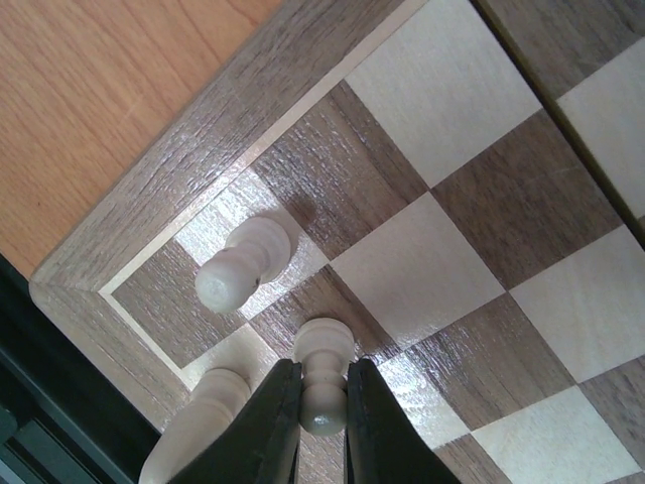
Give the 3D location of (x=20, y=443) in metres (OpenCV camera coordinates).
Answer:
(-0.146, 0.097, 0.189)

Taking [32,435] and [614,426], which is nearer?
[614,426]

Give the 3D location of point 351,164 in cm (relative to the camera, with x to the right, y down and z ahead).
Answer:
(0.6, -1.7, 9.0)

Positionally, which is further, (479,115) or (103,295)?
(103,295)

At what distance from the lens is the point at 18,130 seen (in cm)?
13.2

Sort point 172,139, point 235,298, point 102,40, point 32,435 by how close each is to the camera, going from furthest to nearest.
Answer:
point 32,435 > point 102,40 > point 172,139 > point 235,298

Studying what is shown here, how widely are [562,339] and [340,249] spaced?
0.188 ft

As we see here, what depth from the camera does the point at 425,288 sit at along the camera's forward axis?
0.10 metres

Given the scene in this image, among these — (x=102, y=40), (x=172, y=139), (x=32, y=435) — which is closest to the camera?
(x=172, y=139)

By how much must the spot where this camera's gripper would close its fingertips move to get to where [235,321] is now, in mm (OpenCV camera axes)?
(-25, -12, 14)

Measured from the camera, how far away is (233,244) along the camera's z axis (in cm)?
9.0

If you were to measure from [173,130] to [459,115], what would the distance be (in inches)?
2.61

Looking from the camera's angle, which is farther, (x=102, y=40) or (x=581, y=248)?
(x=102, y=40)

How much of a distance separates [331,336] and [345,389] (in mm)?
15

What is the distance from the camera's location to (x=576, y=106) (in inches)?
3.08

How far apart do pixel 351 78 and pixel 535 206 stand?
0.05 metres

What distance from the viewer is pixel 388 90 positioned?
3.29 inches

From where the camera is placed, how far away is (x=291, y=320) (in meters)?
0.11

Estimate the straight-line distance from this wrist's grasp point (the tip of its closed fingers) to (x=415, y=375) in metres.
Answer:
0.03

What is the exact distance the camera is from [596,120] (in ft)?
0.26

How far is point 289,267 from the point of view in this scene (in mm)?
101

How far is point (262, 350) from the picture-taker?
0.365 ft

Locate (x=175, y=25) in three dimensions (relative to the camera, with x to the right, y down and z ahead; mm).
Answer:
(-42, -62, 112)

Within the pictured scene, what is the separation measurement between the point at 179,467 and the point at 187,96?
0.325 ft

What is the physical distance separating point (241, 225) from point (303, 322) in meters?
0.03

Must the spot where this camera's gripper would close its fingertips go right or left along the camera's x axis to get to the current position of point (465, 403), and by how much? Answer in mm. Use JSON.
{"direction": "right", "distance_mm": 37}

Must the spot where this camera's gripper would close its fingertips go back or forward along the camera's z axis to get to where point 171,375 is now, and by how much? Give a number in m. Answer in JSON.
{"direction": "forward", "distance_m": 0.025}
